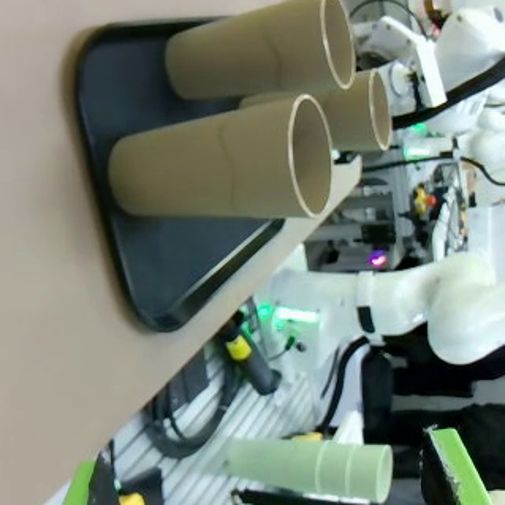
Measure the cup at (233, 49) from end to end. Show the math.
Physical span ≈ 17.0 cm
Endpoints: (164, 57), (352, 37)
Apparent span = √((352 − 164)² + (57 − 37)²) = 189 px
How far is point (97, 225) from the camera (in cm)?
43.0
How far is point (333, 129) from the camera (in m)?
0.57
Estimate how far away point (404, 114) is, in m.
0.70
